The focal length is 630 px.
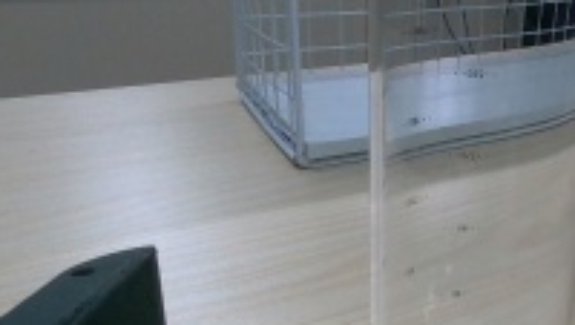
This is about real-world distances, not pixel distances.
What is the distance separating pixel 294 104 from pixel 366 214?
79 mm

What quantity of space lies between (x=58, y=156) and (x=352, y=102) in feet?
0.615

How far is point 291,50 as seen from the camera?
0.340 meters

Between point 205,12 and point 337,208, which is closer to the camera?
point 337,208

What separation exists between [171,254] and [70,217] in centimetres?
6.6

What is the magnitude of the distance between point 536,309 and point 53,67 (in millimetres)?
1608

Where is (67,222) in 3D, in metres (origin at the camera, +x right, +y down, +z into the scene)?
(-0.098, 0.029, 0.308)

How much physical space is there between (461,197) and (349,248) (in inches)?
5.40

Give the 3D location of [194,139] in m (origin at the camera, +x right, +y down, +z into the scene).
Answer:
(-0.056, -0.013, 0.411)

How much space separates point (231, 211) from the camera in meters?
0.309

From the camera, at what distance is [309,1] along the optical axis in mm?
1720

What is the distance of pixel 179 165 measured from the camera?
0.370 m

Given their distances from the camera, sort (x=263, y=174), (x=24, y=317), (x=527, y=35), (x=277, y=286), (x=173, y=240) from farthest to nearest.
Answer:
(x=263, y=174) > (x=173, y=240) > (x=277, y=286) > (x=527, y=35) > (x=24, y=317)

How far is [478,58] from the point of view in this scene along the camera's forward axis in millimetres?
124

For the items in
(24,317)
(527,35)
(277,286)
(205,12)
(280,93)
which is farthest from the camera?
(205,12)

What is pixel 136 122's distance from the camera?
1.478ft

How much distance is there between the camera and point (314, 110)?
1.405ft

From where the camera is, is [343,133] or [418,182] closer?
[418,182]

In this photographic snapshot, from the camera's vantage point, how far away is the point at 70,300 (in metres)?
0.080

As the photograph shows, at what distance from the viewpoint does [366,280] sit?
244 mm

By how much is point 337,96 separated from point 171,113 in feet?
0.386

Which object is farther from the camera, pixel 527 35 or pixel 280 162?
pixel 280 162

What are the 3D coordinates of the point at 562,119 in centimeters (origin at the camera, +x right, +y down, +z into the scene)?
(5.8, -1.0, 12.6)
